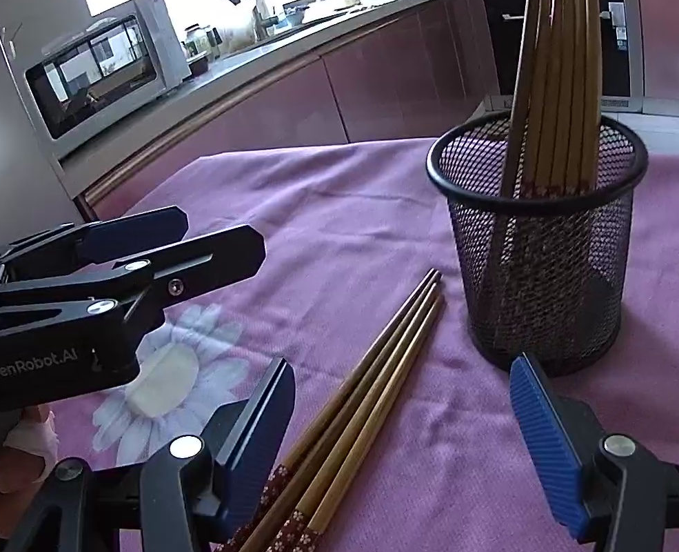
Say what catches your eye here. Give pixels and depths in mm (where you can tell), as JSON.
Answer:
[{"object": "loose chopsticks", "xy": [357, 397], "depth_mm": 203}, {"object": "mesh holder", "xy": [540, 251]}]

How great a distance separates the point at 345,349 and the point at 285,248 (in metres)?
0.125

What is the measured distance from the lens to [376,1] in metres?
1.461

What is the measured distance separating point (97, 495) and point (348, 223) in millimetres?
281

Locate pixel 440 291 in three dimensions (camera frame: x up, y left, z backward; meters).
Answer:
(-0.009, -0.059, -0.243)

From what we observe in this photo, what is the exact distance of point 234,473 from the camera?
0.078 metres

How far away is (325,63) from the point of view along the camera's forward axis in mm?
1051

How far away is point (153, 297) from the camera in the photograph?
11.9 cm

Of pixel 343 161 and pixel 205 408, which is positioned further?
pixel 343 161

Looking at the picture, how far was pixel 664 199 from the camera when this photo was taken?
0.225 m

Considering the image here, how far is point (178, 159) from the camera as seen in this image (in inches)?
29.46

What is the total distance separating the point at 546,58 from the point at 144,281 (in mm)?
188

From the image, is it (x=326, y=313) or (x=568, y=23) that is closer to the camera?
(x=568, y=23)

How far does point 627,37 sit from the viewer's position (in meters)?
1.533

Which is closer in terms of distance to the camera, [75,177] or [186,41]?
[75,177]

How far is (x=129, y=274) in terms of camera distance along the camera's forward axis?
0.112 m

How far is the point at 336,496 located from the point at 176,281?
0.360 ft

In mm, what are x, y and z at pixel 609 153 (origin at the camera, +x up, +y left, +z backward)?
(53, -116, -151)
